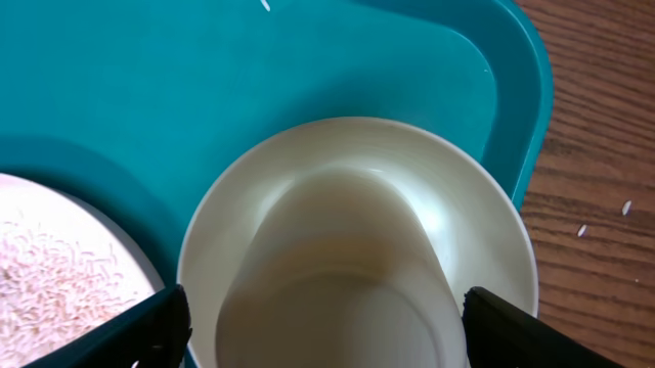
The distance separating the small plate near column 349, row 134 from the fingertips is 5.5 cm.
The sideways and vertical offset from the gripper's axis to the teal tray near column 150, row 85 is 8.5 cm left and 4.8 cm up.
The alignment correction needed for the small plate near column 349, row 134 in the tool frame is 0.8 cm right and 3.9 cm up.
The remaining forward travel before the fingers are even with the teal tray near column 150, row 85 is 9.3 cm.
